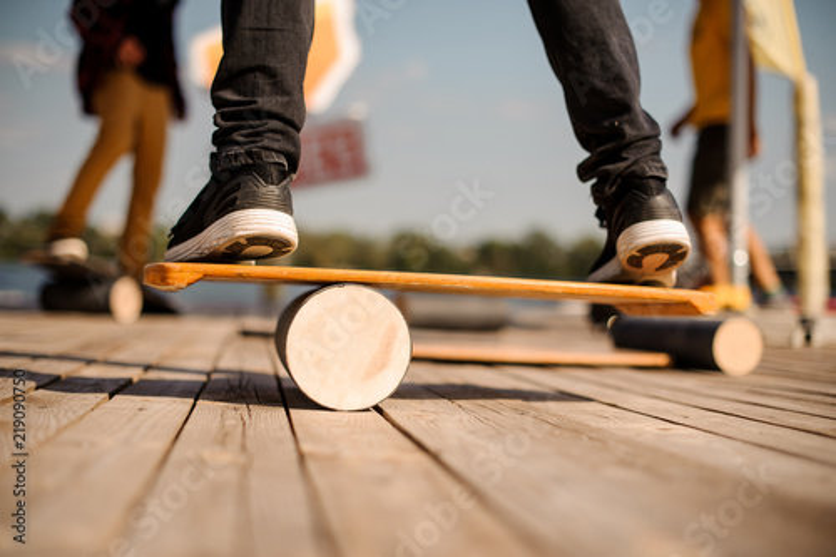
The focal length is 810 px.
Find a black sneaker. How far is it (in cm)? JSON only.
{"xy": [238, 218], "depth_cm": 103.1}
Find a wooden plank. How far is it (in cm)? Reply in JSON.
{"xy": [440, 283], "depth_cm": 111.1}
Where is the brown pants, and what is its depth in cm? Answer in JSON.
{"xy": [116, 139], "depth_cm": 271.4}
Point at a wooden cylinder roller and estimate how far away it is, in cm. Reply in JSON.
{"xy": [694, 342], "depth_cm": 177.3}
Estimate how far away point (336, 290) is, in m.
1.05
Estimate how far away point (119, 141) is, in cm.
272.4
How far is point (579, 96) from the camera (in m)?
1.19
